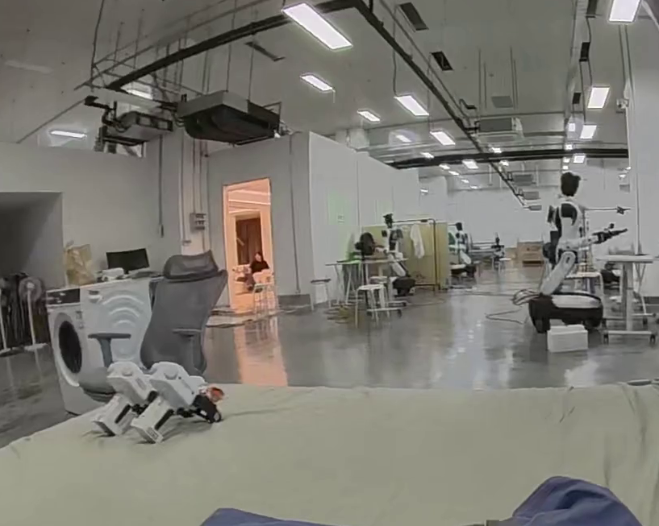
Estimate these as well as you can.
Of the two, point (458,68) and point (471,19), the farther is point (458,68).
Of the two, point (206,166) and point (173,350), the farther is point (206,166).
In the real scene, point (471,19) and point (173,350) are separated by 7.19 metres, point to point.
